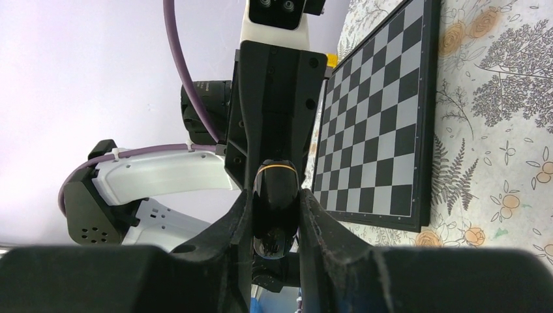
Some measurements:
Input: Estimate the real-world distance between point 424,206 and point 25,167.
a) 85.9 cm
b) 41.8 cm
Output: a
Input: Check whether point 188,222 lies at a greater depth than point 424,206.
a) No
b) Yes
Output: b
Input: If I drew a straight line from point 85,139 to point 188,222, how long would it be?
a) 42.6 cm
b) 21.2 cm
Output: a
